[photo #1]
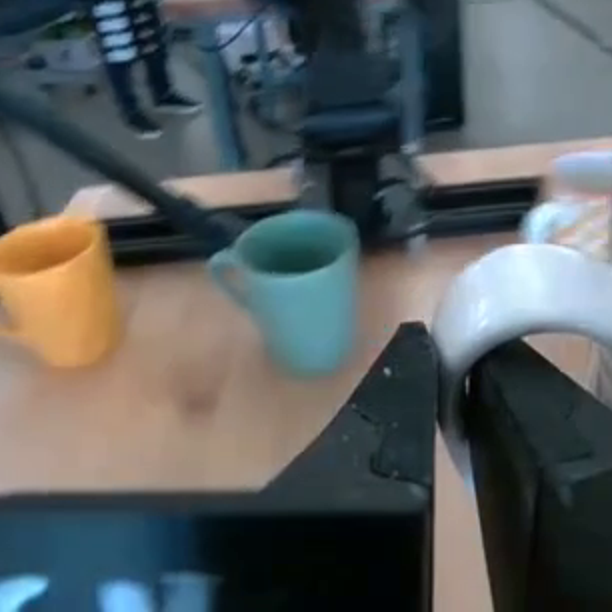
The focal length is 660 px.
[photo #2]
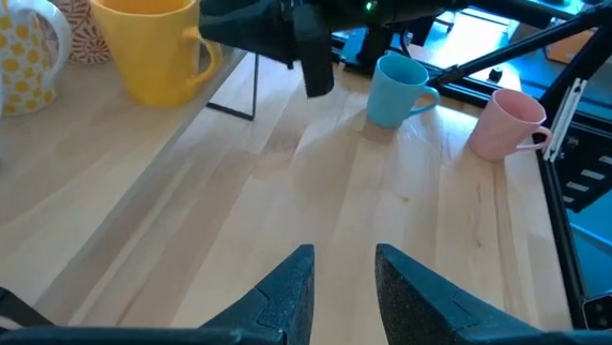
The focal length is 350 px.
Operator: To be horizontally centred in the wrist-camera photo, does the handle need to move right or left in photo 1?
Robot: left
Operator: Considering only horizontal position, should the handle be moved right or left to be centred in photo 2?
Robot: right
